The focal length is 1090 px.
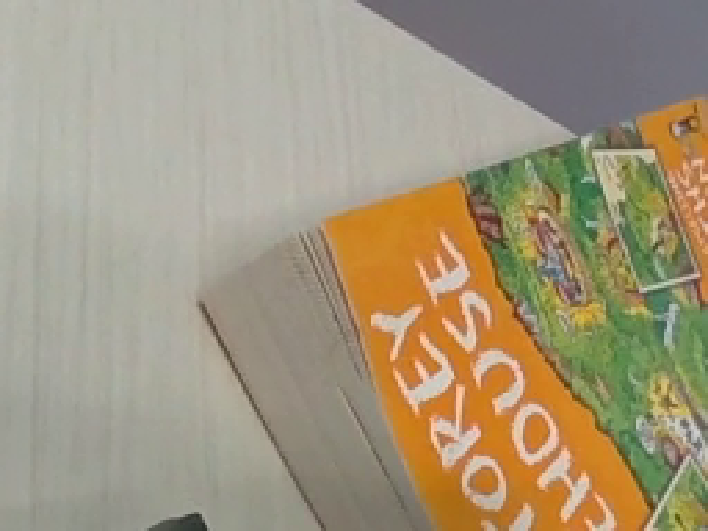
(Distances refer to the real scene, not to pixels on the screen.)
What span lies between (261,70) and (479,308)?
74 mm

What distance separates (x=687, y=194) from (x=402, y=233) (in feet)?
0.453

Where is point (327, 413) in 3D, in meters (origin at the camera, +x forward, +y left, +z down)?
(0.192, 0.004, 0.026)

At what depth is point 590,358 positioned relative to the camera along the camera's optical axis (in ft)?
0.786

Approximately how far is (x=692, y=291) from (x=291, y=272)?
0.470ft

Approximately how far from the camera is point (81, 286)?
0.190m

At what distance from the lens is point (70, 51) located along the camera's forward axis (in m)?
0.213

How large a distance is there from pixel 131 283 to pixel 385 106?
0.099 metres

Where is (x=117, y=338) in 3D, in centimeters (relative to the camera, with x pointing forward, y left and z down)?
(19.0, 3.9, 1.3)

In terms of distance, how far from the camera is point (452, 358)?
20.3cm

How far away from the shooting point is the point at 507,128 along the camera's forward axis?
1.022ft

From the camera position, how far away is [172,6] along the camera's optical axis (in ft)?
0.780

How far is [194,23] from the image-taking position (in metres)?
0.240

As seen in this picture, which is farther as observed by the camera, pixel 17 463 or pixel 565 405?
pixel 565 405

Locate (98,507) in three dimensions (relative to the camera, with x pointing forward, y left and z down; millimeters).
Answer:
(172, 40, 38)

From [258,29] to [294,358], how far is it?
3.58 inches

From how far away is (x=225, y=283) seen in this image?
7.91 inches

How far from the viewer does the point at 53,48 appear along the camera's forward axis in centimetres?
21.1

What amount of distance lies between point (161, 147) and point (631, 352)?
11.6cm
